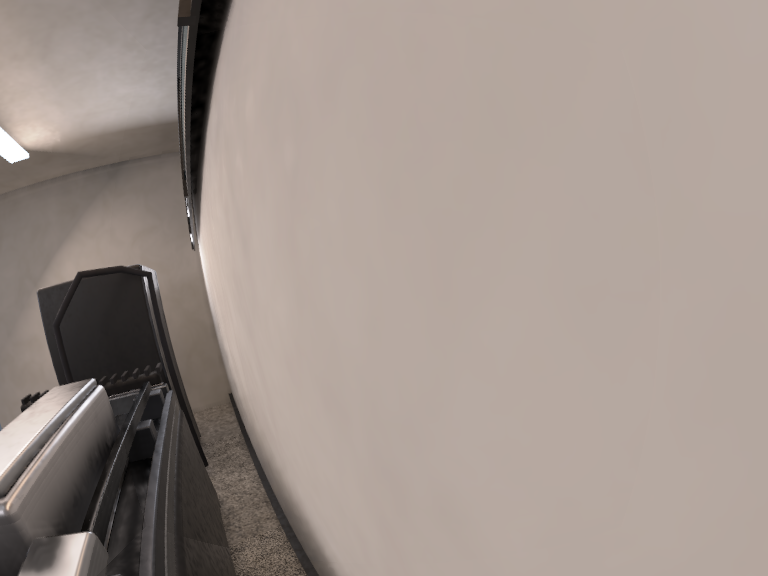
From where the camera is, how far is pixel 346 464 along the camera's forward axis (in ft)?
0.870

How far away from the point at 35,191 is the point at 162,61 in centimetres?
284.0

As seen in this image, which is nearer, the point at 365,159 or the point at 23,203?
the point at 365,159

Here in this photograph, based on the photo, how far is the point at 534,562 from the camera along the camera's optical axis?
9.5 centimetres

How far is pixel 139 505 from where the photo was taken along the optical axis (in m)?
0.844

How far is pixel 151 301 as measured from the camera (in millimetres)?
2230

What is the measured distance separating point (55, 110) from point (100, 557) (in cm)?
331.7

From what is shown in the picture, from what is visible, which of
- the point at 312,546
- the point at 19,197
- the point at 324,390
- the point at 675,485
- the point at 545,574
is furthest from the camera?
the point at 19,197

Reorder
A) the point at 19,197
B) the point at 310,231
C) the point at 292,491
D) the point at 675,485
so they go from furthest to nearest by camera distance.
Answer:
the point at 19,197, the point at 292,491, the point at 310,231, the point at 675,485

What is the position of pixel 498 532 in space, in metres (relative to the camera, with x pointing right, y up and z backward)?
(0.046, -0.098, -0.112)

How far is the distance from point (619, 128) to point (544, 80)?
22 millimetres

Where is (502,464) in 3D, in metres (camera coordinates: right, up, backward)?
(0.041, -0.060, -0.105)

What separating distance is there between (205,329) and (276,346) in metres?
4.147

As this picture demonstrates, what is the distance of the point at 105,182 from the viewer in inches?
127.65

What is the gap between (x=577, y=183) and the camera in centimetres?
6.7

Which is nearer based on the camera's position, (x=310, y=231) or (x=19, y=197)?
(x=310, y=231)

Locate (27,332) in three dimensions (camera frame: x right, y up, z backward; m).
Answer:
(-4.383, -0.547, -2.698)

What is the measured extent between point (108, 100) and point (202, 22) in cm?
226.6

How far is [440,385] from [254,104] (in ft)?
1.004

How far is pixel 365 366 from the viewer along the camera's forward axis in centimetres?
18.5

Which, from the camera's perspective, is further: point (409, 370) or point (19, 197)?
point (19, 197)

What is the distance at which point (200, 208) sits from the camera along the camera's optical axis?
1.620m

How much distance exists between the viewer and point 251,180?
347 mm
